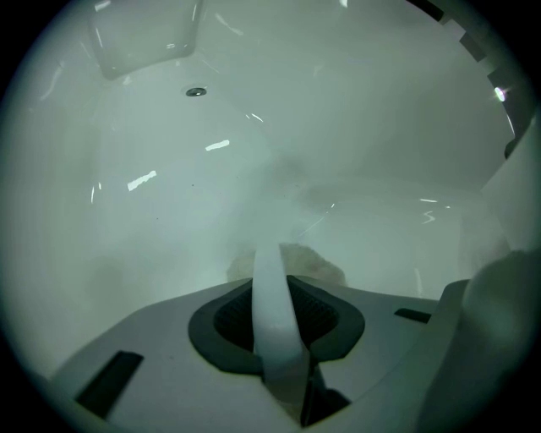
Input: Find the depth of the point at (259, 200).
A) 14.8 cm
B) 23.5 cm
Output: B
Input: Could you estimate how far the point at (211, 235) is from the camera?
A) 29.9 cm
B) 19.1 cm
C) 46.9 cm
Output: B
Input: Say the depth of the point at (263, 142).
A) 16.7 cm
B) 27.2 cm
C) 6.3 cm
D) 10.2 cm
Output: B
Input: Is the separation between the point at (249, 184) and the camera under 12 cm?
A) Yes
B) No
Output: B
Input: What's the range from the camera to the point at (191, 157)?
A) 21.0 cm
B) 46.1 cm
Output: A
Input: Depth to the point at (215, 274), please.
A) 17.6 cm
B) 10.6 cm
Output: A
